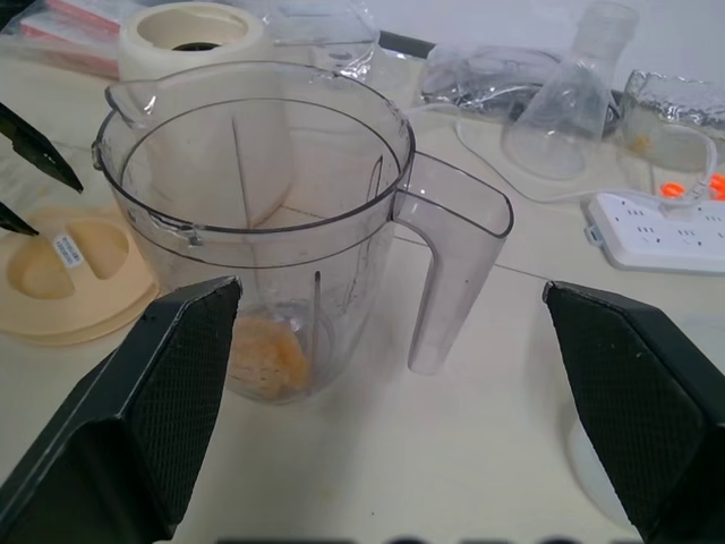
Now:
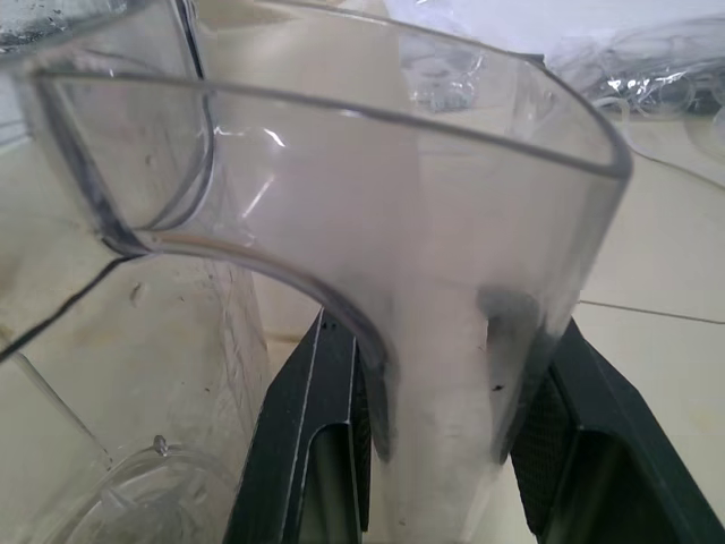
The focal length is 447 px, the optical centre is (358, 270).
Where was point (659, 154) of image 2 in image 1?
[475, 147]
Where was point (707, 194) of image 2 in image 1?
[492, 178]
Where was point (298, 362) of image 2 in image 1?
on the gripper
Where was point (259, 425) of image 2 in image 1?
on the gripper
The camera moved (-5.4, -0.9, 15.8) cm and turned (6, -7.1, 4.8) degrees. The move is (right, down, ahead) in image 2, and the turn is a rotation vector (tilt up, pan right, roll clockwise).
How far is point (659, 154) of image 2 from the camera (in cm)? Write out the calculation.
In image 1: (475, 147)
Lens distortion: small
Corrected for the turn = (475, 147) rotated by (-6, 7.1, -4.8) degrees = (524, 181)
Disparity in x = 524 - 659 = -135 px
Pixels from centre = 524 - 358 = 166 px
Depth = (focal length · move right - pixels from centre · move ahead) / disparity = (447 · (-5.4) - 166 · 15.8) / (-135) = (-2413.8 - 2622.8) / (-135) = -5036.6 / (-135) = 37.3 cm
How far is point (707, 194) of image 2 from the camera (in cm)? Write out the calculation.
In image 1: (492, 178)
Lens distortion: small
Corrected for the turn = (492, 178) rotated by (-6, 7.1, -4.8) degrees = (545, 209)
Disparity in x = 545 - 707 = -162 px
Pixels from centre = 545 - 358 = 187 px
Depth = (focal length · move right - pixels from centre · move ahead) / disparity = (447 · (-5.4) - 187 · 15.8) / (-162) = (-2413.8 - 2954.6) / (-162) = -5368.4 / (-162) = 33.1 cm
